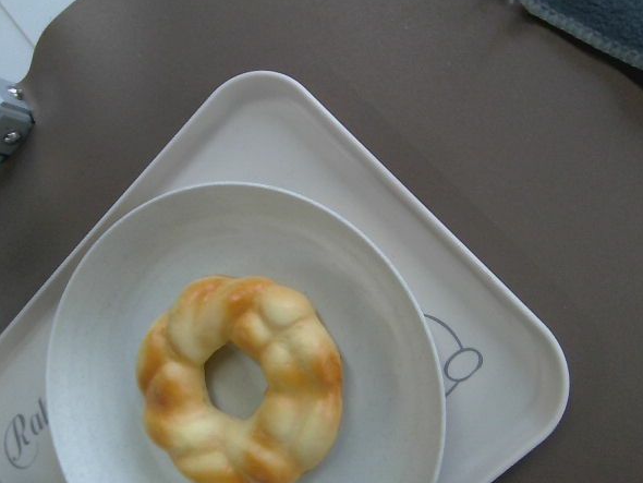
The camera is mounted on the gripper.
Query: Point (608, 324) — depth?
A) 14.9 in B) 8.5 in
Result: B)
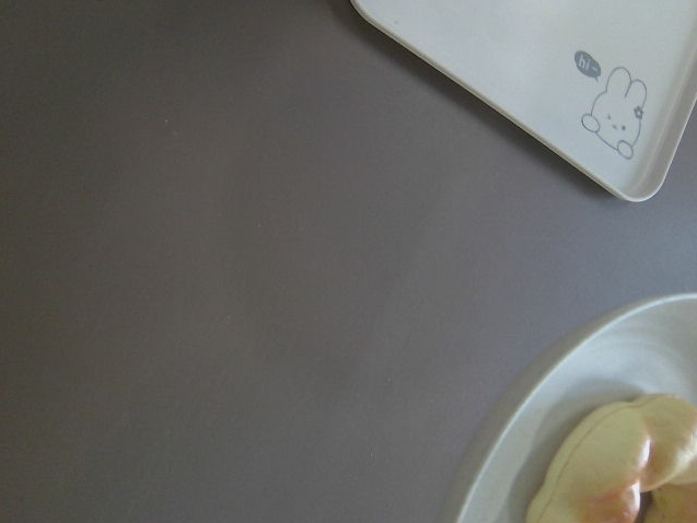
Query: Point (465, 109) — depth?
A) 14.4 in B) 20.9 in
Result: A)
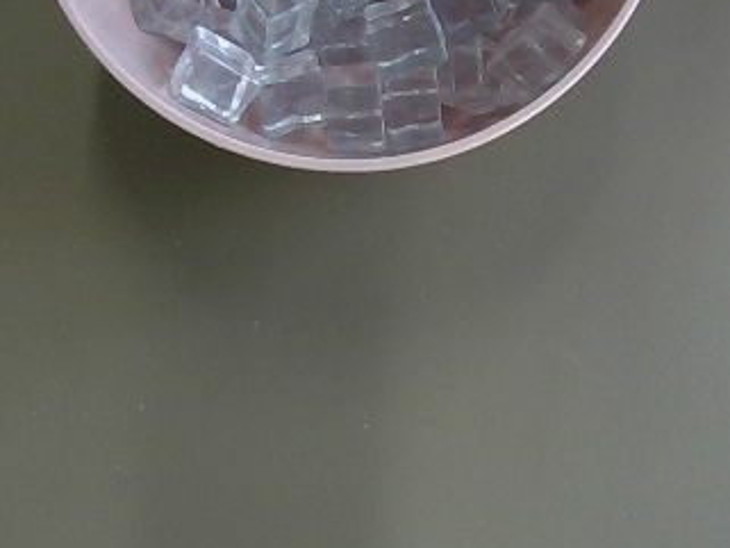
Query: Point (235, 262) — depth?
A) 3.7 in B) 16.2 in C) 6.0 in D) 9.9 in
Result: B)
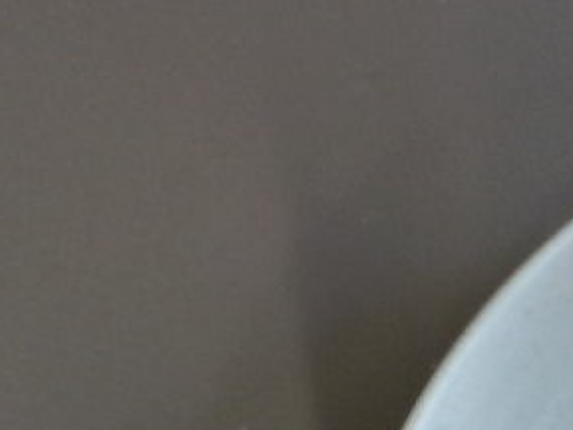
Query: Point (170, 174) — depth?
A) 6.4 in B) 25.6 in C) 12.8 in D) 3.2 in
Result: A)
